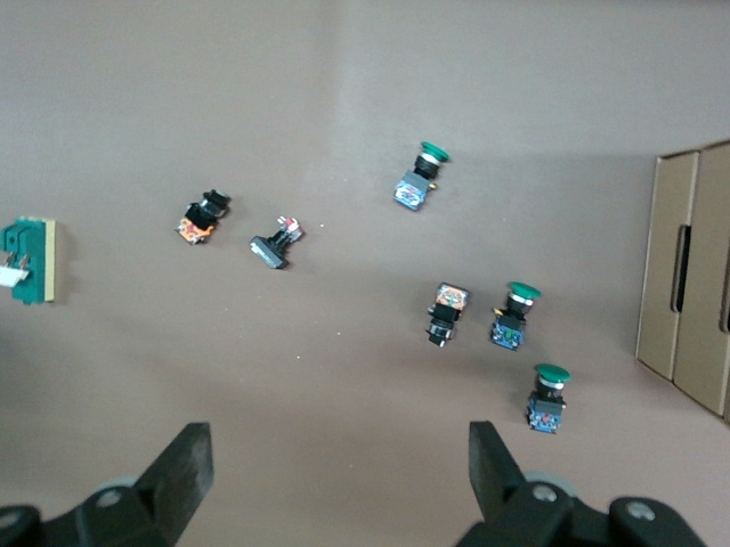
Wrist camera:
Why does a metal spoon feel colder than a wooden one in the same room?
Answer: Metal conducts heat away from your hand faster than wood does.
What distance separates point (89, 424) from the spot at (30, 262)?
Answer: 26.2 cm
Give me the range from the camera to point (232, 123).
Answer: 58.6 cm
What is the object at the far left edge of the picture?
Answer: A teal block with a cream-coloured side
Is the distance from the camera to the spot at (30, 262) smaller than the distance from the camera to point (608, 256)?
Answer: No
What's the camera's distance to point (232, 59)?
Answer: 57.6 cm
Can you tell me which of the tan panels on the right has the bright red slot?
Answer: Neither does, as the slots in the tan panels are dark, not bright red.
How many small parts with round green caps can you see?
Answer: Three
